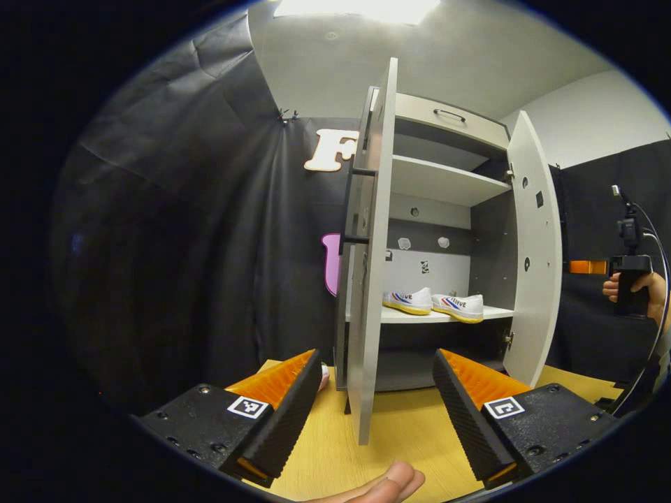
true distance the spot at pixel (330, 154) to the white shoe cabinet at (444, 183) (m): 0.642
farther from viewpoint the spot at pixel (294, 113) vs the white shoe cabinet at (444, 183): spot at pixel (294, 113)
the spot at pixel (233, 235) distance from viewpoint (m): 0.824
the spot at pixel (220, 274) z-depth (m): 0.741
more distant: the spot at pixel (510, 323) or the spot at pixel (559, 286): spot at pixel (510, 323)
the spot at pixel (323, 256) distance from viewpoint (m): 0.965
